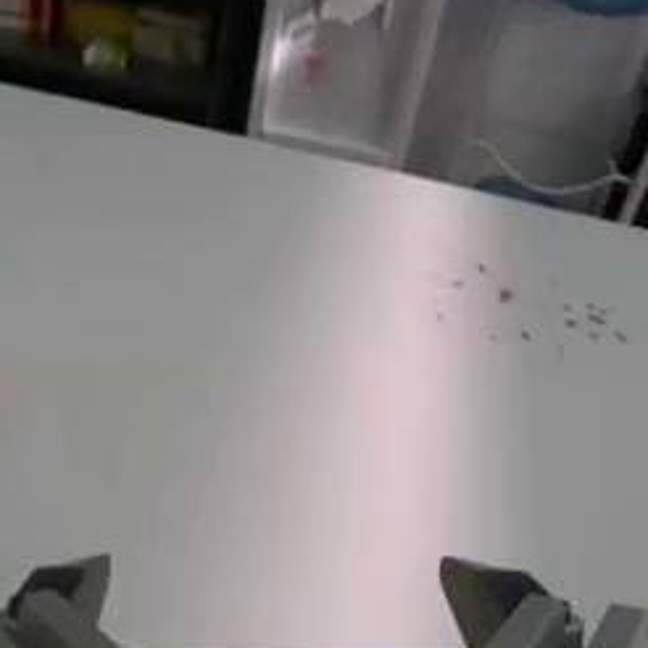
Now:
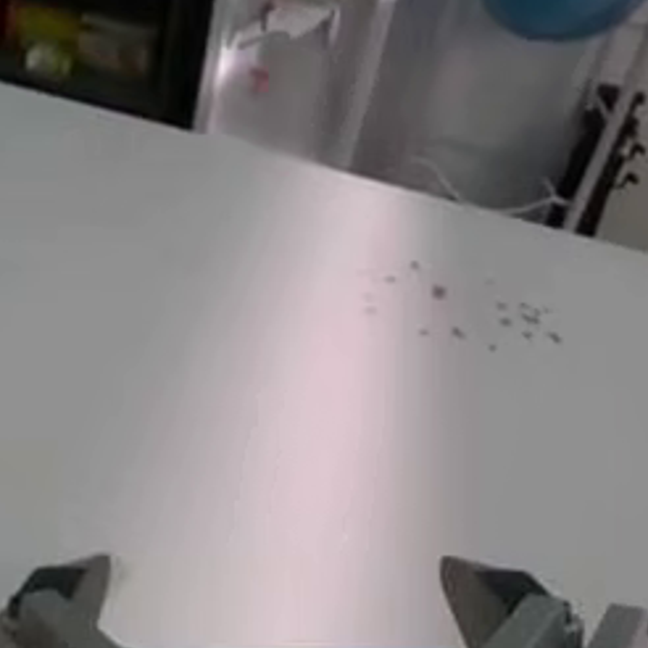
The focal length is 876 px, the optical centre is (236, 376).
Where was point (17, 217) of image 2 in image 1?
[100, 237]
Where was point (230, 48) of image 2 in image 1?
[284, 38]
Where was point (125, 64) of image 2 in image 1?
[179, 56]
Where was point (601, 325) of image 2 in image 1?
out of view
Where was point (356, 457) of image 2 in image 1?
[432, 464]
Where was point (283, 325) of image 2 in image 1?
[356, 335]
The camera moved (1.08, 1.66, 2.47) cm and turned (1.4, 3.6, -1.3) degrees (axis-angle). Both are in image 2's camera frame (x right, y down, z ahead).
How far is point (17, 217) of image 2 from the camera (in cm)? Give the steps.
Match in image 1: (100, 237)
Lens distortion: small
Corrected for the turn = (100, 237) rotated by (-1.4, -3.6, 1.3) degrees = (47, 254)
Shift in y = 254 − 217 = 37 px
Pixels from centre = 254 − 376 = -122 px
Depth = (focal length × move down − pixels from centre × move ahead) / shift = (876 × 1.66 − (-122) × 2.47) / 37 = (1454.16 − (-301.34)) / 37 = 1755.5 / 37 = 47.4 cm
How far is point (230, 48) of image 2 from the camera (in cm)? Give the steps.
Match in image 1: (284, 38)
Lens distortion: small
Corrected for the turn = (284, 38) rotated by (-1.4, -3.6, 1.3) degrees = (236, 63)
Shift in y = 63 − 48 = 15 px
Pixels from centre = 63 − 376 = -313 px
Depth = (focal length × move down − pixels from centre × move ahead) / shift = (876 × 1.66 − (-313) × 2.47) / 15 = (1454.16 − (-773.11)) / 15 = 2227.27 / 15 = 148.5 cm
